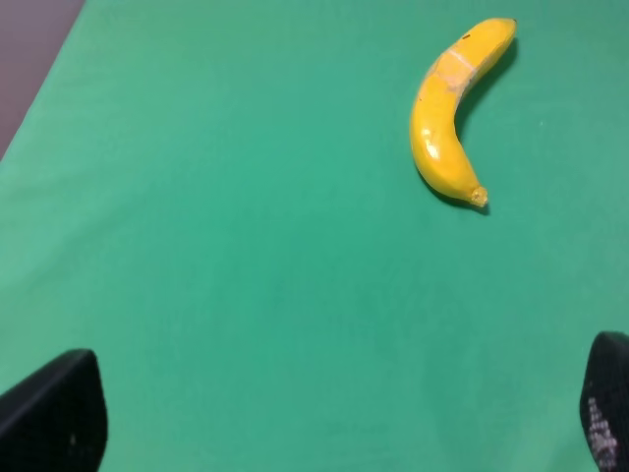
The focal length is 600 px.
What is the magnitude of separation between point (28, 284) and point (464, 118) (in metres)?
0.35

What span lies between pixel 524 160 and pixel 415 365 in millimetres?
197

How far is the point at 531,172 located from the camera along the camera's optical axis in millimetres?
468

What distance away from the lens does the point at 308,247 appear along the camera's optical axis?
426mm

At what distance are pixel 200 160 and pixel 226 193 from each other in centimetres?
3.8

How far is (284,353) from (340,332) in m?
0.04

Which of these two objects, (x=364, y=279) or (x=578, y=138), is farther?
(x=578, y=138)

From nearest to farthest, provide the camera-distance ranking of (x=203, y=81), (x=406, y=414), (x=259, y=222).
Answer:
1. (x=406, y=414)
2. (x=259, y=222)
3. (x=203, y=81)

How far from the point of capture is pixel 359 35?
547mm

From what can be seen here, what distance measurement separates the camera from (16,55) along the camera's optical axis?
1.706ft

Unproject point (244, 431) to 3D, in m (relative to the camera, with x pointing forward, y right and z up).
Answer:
(0.357, -0.041, -0.118)

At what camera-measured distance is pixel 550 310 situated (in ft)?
1.33

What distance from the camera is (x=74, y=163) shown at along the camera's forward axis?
1.507ft

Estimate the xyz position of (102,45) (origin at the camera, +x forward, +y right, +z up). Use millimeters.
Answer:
(531, -185, 165)

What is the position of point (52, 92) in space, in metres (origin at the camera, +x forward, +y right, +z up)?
(0.497, -0.214, 0.115)

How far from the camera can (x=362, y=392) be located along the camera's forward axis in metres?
0.37

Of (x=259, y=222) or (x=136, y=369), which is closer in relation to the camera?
(x=136, y=369)

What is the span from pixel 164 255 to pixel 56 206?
0.299ft

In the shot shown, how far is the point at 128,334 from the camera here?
15.25 inches

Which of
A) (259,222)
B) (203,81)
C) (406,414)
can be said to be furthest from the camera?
(203,81)

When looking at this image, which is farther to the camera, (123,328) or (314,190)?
(314,190)

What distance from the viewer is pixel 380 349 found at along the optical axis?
1.269 feet

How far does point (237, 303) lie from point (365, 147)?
0.17m
